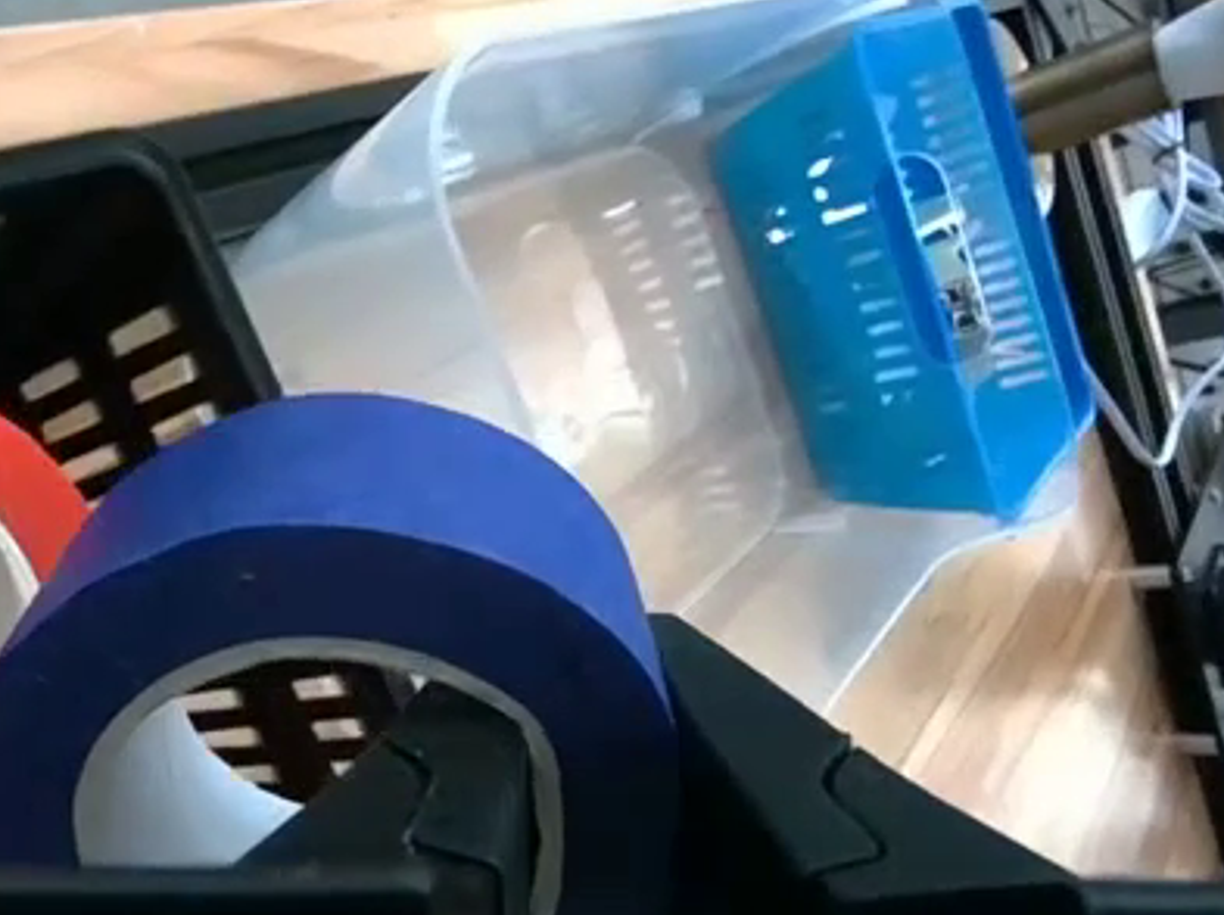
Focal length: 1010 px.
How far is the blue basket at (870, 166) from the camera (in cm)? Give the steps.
Actual size ~ 13.6 cm
Edges: (835, 46), (974, 508)
Size in pixels = sqrt((974 - 835)**2 + (508 - 46)**2) = 482 px
Depth = focal length * actual size / size in pixels = 1010 * 13.6 / 482 = 28.5 cm
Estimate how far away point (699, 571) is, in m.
0.283
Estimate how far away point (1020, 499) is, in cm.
30.3
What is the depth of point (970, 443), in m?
0.288
